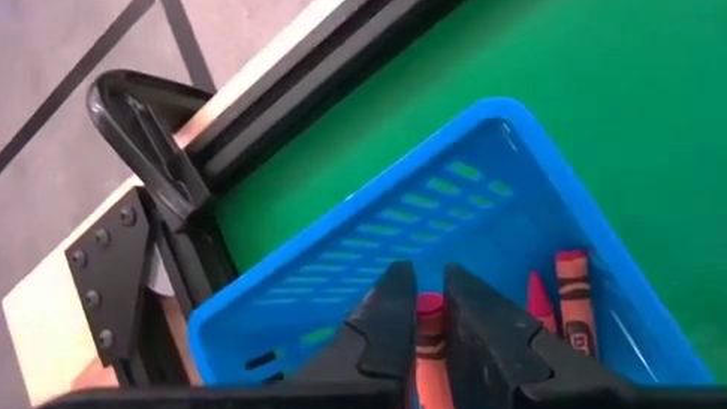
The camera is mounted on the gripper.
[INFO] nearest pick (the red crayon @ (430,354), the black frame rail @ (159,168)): The red crayon.
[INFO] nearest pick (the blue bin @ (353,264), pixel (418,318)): Pixel (418,318).
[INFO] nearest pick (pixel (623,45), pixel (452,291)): Pixel (452,291).
